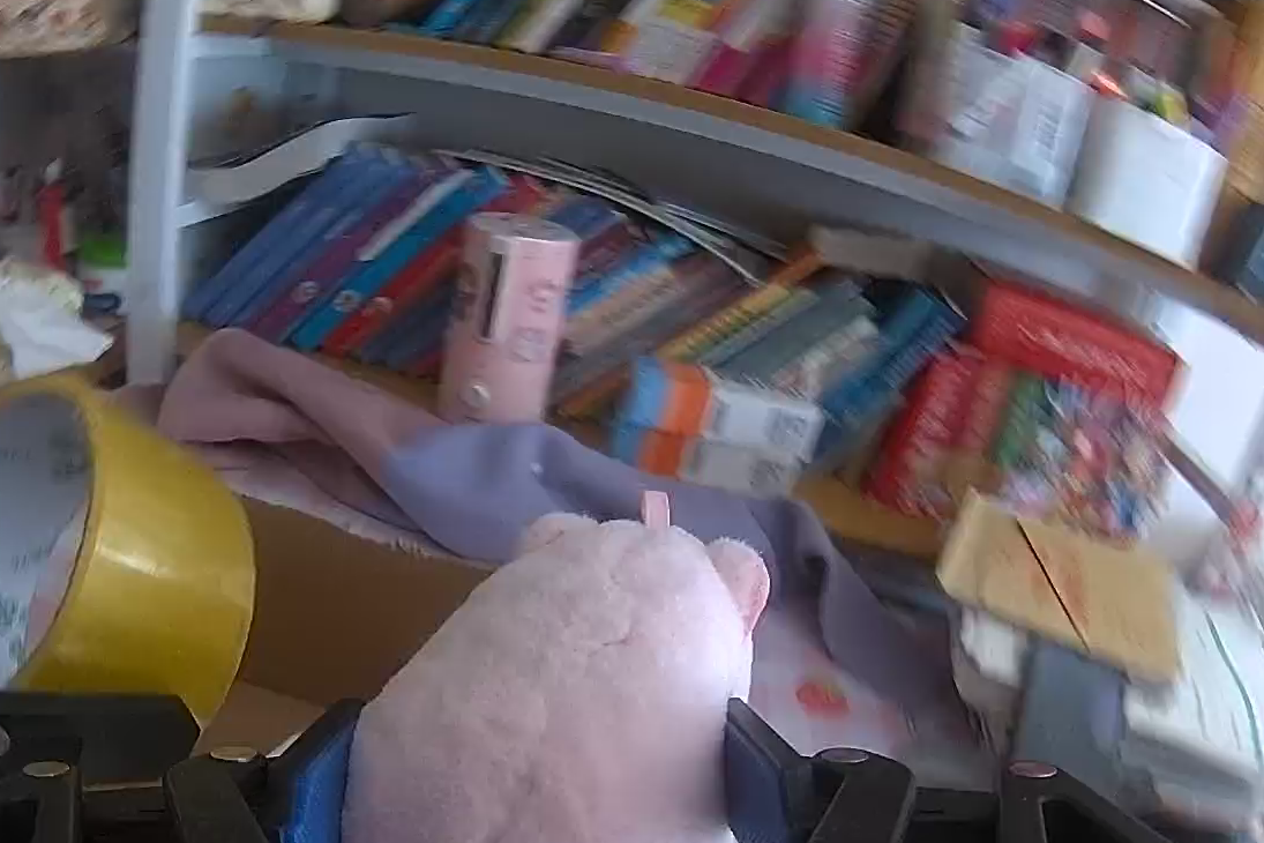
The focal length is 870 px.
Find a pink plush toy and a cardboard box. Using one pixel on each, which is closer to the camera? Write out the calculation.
Pink plush toy: pixel (536, 777), depth ≈ 10.9 cm
Cardboard box: pixel (1061, 583), depth ≈ 49.5 cm
Depths: 10.9 < 49.5
Closer: pink plush toy
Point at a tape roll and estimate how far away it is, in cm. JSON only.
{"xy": [54, 506], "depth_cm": 18.3}
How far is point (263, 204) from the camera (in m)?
0.739
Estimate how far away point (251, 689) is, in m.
0.431
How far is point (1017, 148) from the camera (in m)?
0.472
